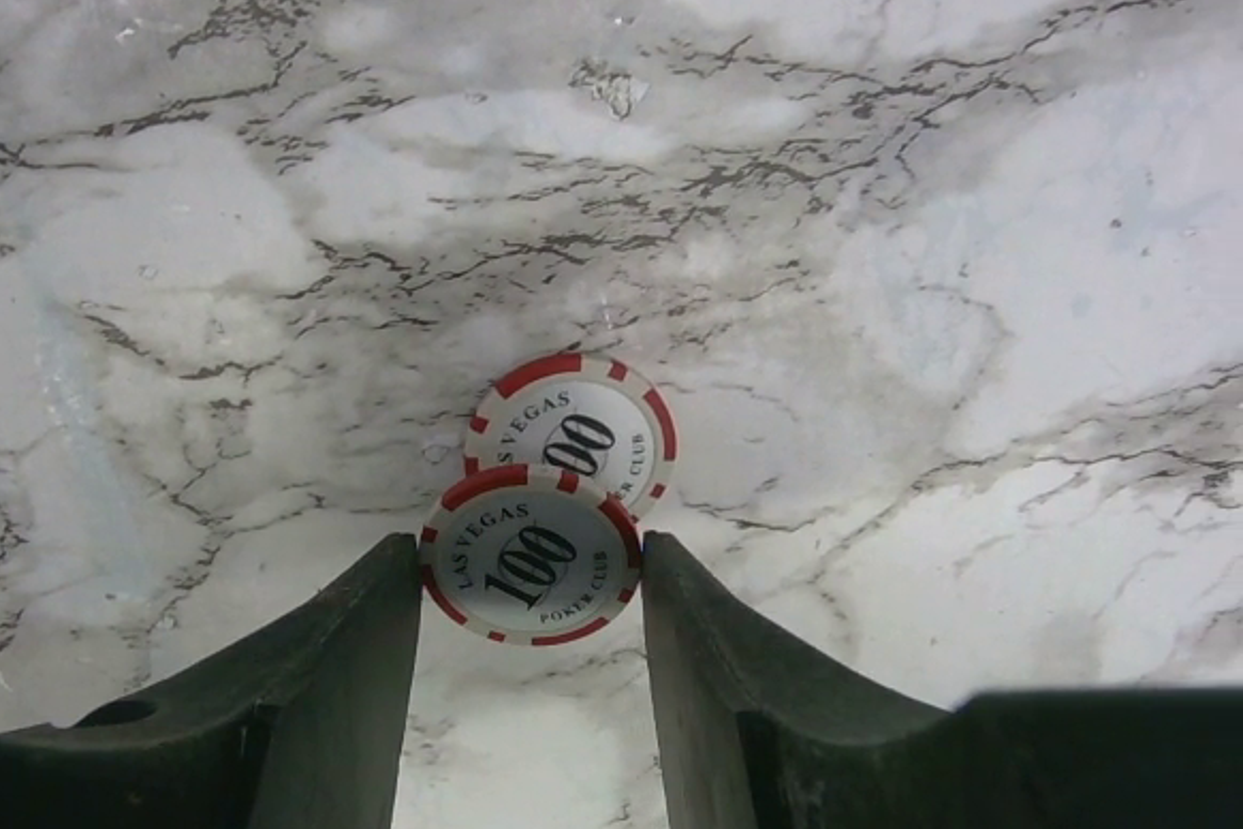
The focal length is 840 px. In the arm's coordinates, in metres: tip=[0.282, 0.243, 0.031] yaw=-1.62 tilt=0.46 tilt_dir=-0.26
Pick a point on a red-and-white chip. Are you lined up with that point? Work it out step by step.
Red-and-white chip: at (528, 548)
Where the gripper would land: (531, 554)
Error right in the image ≈ 0.000 m
Error up in the image ≈ 0.001 m
Image right, in the arm's axes = (cos(yaw), sin(yaw)) = (cos(-1.62), sin(-1.62)) = (-0.049, -0.999)
Image up, in the arm's axes = (-sin(yaw), cos(yaw)) = (0.999, -0.049)
Move = error right * image right + error up * image up = 0.000 * (-0.049, -0.999) + 0.001 * (0.999, -0.049) = (0.001, 0.000) m
New position = tip + move = (0.282, 0.243) + (0.001, 0.000) = (0.283, 0.243) m
Length of the move = sqrt(0.001^2 + 0.000^2) = 0.001 m
Lined up (within 0.02 m)? 0.001 < 0.02, so yes
